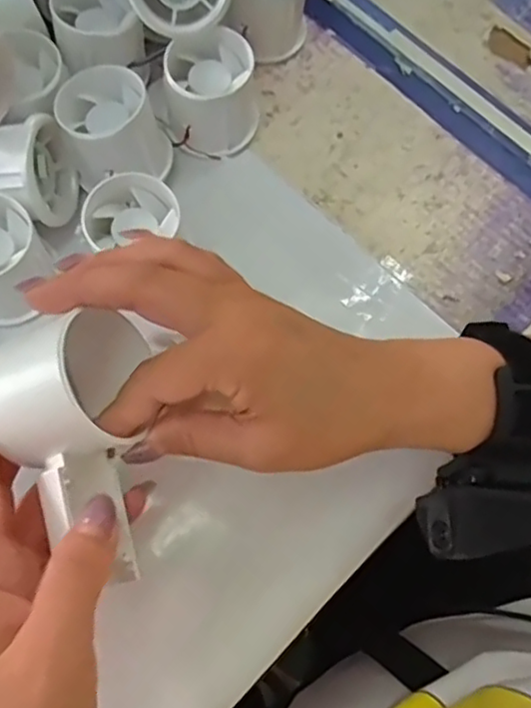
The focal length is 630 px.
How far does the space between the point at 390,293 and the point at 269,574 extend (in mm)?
172

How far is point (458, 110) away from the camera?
42.6cm

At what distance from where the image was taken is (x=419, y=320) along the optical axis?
370mm

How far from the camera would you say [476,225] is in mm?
398

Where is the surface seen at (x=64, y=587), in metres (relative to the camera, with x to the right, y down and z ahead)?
(-0.069, 0.080, 0.214)

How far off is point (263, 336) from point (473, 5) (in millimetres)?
361

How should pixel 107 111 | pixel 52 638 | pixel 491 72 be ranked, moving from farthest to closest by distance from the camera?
pixel 491 72 > pixel 107 111 > pixel 52 638

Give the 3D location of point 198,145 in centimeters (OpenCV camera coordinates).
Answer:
(-4.1, -12.5, 38.2)

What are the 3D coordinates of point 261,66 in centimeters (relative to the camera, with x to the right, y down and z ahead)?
(-0.3, -19.0, 42.3)

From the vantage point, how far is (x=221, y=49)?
1.221ft

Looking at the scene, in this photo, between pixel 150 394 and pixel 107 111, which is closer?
pixel 150 394

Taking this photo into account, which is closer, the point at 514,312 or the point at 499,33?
the point at 514,312

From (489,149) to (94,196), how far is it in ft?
0.829

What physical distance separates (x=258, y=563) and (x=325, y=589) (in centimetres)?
3.5

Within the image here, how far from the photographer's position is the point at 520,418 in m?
0.262

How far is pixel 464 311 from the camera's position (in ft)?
1.233

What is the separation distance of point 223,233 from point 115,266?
127 millimetres

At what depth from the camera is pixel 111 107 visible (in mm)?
353

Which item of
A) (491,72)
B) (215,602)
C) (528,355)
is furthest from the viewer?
(491,72)

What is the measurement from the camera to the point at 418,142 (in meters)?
0.415

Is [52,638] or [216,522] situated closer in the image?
[52,638]

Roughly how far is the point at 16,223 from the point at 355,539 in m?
0.240

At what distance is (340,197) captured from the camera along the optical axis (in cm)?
39.5
